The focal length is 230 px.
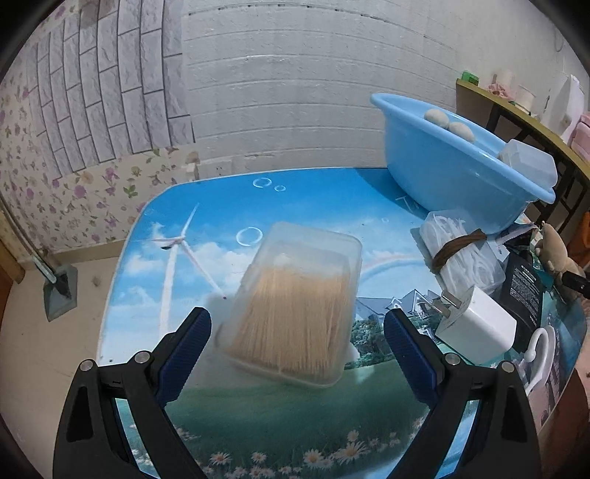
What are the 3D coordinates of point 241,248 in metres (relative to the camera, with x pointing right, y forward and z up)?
(-0.042, 0.169, -0.001)

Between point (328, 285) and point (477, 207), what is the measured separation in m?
0.156

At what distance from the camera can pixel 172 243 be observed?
171 millimetres

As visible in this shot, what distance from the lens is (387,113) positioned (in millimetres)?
183

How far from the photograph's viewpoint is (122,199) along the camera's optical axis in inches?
24.87

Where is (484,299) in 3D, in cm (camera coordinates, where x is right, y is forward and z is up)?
(11.0, 9.6, -3.1)

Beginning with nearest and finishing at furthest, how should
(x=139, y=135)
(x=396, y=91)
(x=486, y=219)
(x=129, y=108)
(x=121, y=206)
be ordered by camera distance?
(x=486, y=219) → (x=129, y=108) → (x=139, y=135) → (x=396, y=91) → (x=121, y=206)

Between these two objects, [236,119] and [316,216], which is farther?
[236,119]

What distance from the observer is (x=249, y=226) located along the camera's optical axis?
0.612 feet

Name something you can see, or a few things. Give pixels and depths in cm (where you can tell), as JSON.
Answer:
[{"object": "printed tabletop", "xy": [236, 206], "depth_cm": 20.4}, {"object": "bundled white cable", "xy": [457, 251]}, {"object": "clear box", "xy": [527, 166]}, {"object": "black bottle", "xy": [526, 291]}, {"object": "white charger plug", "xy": [476, 328], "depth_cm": 9.0}, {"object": "blue basin", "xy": [443, 181], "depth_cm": 16.3}]

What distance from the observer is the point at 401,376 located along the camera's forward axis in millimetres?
105

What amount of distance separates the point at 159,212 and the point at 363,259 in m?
0.199

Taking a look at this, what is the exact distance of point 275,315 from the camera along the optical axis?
13.2 cm

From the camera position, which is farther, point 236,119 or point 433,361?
point 236,119

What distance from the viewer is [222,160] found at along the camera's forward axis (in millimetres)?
635

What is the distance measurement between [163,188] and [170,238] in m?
0.616

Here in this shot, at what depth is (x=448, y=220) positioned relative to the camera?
6.13 inches

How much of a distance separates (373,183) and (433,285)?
0.138 meters
